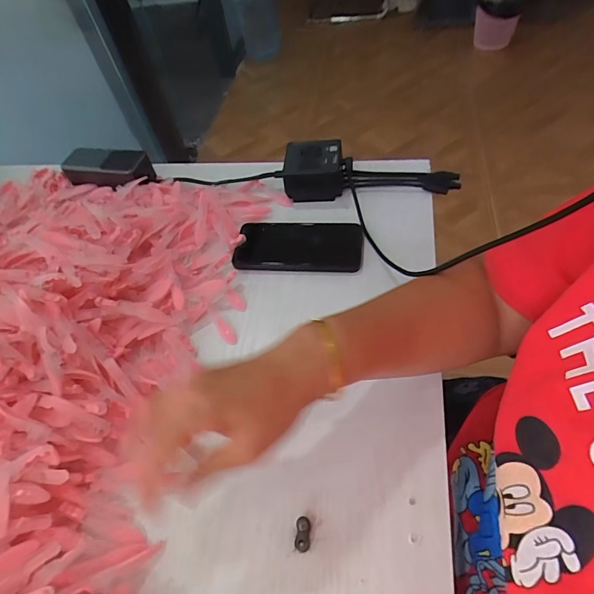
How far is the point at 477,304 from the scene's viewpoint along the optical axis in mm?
310

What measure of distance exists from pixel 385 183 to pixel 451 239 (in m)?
1.18

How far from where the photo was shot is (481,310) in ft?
1.02

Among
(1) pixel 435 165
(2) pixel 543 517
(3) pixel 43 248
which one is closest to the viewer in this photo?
(2) pixel 543 517

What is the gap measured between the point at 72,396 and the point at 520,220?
1.92m

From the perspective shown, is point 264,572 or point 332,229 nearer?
point 264,572

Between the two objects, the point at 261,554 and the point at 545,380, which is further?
the point at 261,554

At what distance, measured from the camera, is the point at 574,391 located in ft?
0.80

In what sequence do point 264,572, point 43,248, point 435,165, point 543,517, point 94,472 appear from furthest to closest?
point 435,165 → point 43,248 → point 94,472 → point 264,572 → point 543,517

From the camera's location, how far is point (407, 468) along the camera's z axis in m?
0.34

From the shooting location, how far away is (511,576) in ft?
0.82

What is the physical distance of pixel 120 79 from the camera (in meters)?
1.35

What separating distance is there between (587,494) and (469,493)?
0.545ft

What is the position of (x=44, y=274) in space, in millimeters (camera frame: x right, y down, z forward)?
(-275, -24, 428)

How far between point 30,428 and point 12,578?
10.8cm

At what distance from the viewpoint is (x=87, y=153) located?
0.61 meters

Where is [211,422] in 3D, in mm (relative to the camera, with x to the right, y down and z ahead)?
(-51, 76, 237)

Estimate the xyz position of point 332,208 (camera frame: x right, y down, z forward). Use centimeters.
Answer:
(5.0, -12.3, 54.4)

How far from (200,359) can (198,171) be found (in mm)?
359

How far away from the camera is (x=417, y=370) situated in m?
0.33

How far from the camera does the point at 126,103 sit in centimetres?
143.6

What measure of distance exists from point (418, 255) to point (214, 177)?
1.206ft

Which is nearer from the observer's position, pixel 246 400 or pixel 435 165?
pixel 246 400
